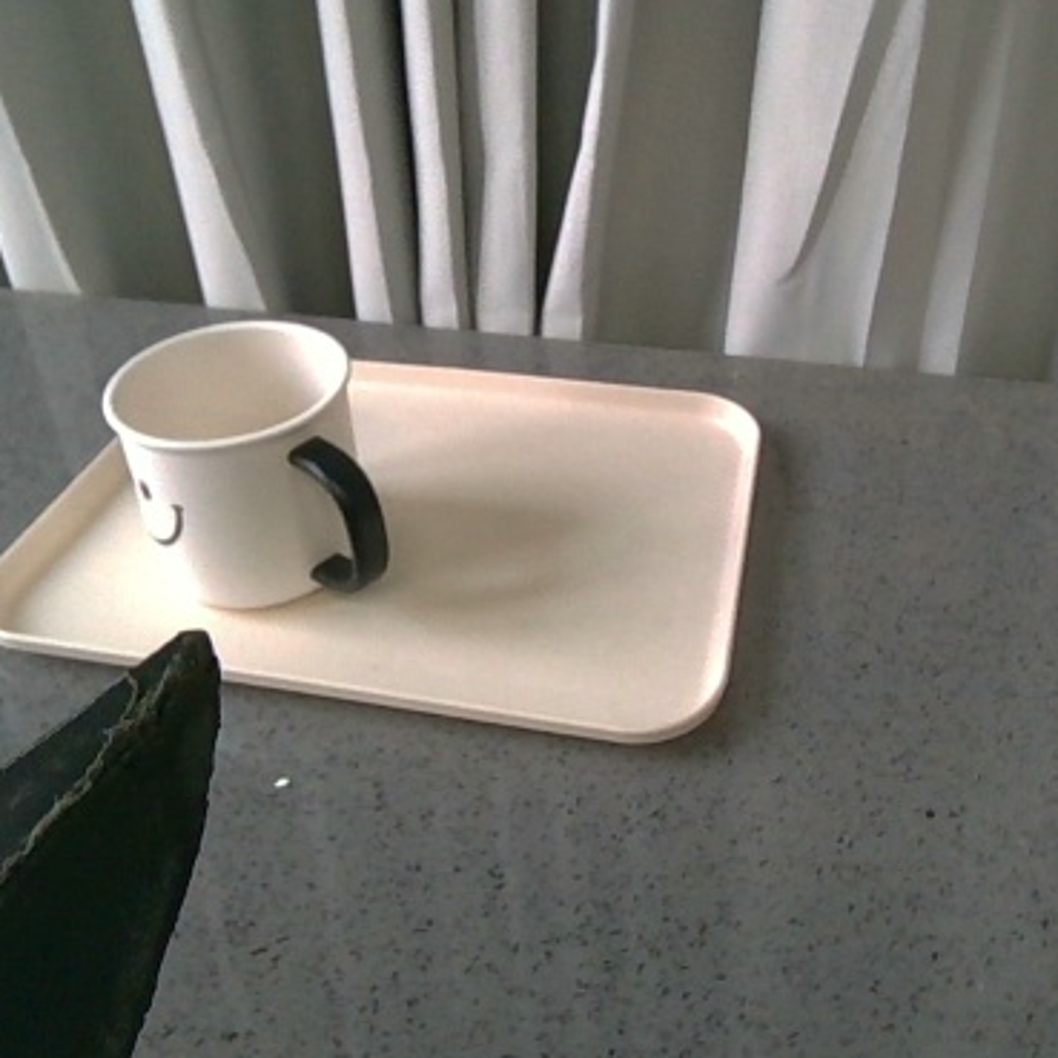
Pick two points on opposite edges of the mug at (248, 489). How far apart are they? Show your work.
True size: about 12.2 cm
Edge pixels: (214, 324), (272, 605)
Size in pixels = sqrt((272 - 214)^2 + (605 - 324)^2) = 287 px
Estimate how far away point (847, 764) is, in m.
0.39
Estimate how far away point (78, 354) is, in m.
0.65
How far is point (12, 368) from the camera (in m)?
0.64
